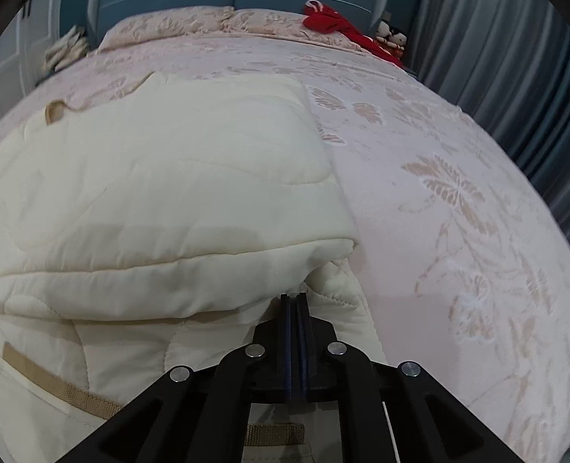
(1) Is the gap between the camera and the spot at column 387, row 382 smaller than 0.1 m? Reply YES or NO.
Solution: YES.
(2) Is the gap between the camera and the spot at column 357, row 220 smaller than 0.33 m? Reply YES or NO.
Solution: YES.
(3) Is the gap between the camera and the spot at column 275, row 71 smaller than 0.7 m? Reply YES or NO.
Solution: YES.
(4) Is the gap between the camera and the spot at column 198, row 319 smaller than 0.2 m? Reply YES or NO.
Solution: YES.
